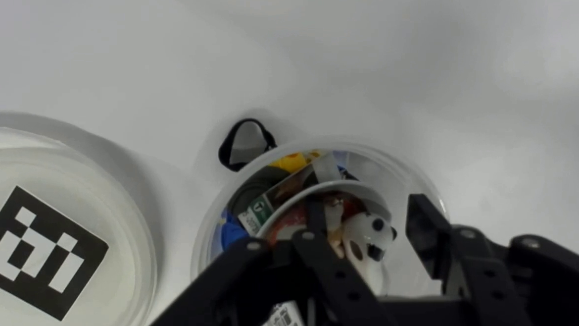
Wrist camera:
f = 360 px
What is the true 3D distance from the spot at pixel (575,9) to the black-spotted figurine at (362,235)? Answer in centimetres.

Approximately 22 cm.

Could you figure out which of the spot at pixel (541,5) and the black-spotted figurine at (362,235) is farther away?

The spot at pixel (541,5).

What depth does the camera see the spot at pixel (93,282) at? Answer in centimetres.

Approximately 20 cm.

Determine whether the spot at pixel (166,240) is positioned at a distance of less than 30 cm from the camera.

Yes.

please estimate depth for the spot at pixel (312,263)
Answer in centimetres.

Approximately 10 cm.

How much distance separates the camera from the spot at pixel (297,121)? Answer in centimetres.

Approximately 22 cm.

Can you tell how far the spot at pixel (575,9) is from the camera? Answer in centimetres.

Approximately 24 cm.

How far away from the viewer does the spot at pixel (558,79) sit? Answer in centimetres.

Approximately 25 cm.

